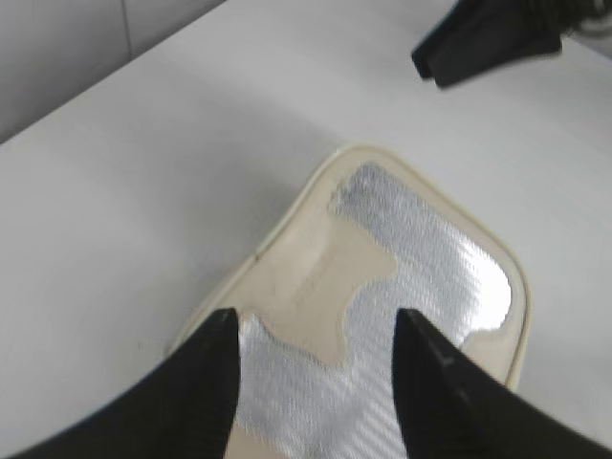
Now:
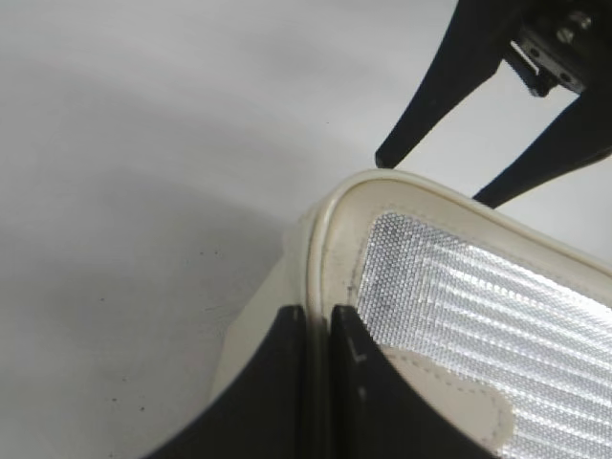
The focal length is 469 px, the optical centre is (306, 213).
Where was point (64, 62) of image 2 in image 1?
[218, 95]
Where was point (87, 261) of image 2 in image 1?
[198, 202]
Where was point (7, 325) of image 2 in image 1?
[147, 223]
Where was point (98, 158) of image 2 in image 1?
[221, 149]
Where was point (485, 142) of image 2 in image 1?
[497, 195]
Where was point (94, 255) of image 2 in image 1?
[203, 200]
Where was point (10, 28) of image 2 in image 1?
[194, 72]
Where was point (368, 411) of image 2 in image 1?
on the gripper
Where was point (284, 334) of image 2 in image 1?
on the gripper
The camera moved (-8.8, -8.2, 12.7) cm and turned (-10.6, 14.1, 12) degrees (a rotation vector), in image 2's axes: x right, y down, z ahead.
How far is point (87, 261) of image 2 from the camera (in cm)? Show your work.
Match in image 1: (198, 202)
Lens distortion: small
Corrected for the turn = (198, 202) rotated by (10.6, -14.1, -12) degrees = (54, 147)
Disparity in y = 147 - 261 = -114 px
Pixels from centre = 147 - 213 = -66 px
Depth = (focal length · move down - pixels from centre · move ahead) / disparity = (469 · (-8.2) - (-66) · 12.7) / (-114) = (-3845.8 - (-838.2)) / (-114) = -3007.6 / (-114) = 26.4 cm
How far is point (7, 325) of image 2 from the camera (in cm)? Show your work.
Match in image 1: (147, 223)
Lens distortion: small
Corrected for the turn = (147, 223) rotated by (10.6, -14.1, -12) degrees = (-1, 182)
Disparity in y = 182 - 325 = -143 px
Pixels from centre = 182 - 213 = -31 px
Depth = (focal length · move down - pixels from centre · move ahead) / disparity = (469 · (-8.2) - (-31) · 12.7) / (-143) = (-3845.8 - (-393.7)) / (-143) = -3452.1 / (-143) = 24.1 cm
